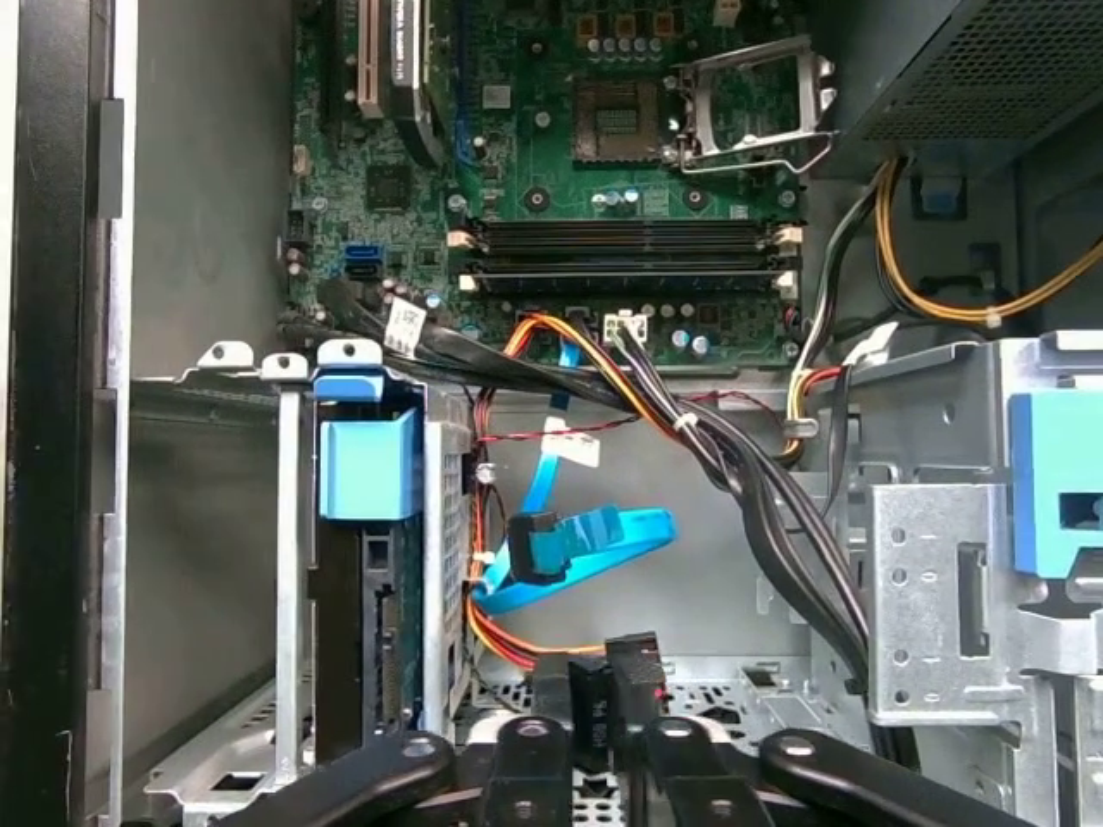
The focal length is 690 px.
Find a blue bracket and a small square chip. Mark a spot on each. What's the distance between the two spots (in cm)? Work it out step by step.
Blue bracket: at (1052, 422), depth ≈ 16.4 cm
Small square chip: at (388, 181), depth ≈ 32.8 cm
Difference in the image plane ≈ 23.0 cm
Depth difference = 32.8 - 16.4 = 16.4 cm
Straight-line distance = sqrt(difference in the image plane^2 + depth difference^2) = sqrt(23.0^2 + 16.4^2) = 28.2 cm
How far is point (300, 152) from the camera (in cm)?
32.7
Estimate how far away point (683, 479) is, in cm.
33.6
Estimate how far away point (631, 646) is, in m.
0.16
